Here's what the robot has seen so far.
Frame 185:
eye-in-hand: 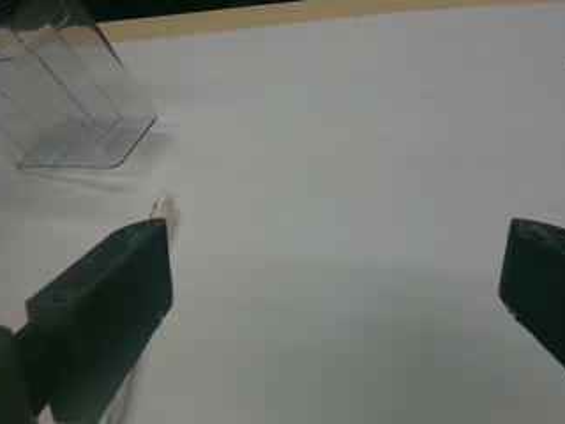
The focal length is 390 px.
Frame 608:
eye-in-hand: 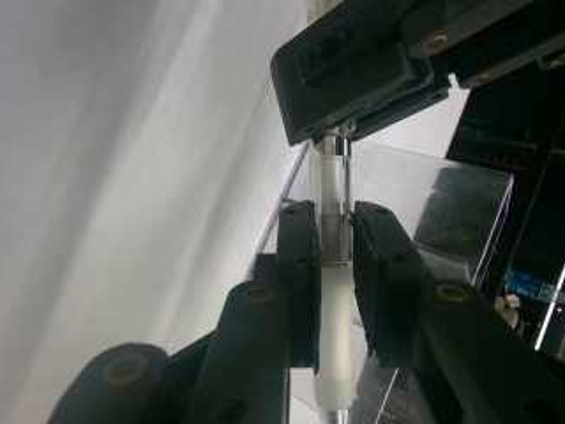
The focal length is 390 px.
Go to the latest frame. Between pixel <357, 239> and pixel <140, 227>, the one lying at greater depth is pixel <140, 227>.
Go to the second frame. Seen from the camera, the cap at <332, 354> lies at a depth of 94 mm.
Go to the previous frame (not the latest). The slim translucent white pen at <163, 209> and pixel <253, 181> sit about 61 mm from each other.
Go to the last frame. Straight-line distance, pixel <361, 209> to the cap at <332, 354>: 36 mm.
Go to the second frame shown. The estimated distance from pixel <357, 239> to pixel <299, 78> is 38 mm.
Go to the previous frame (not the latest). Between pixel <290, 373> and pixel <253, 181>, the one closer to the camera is pixel <290, 373>.
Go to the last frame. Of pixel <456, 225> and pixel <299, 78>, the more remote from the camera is pixel <456, 225>.
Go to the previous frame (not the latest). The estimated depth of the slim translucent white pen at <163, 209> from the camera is 251 mm.
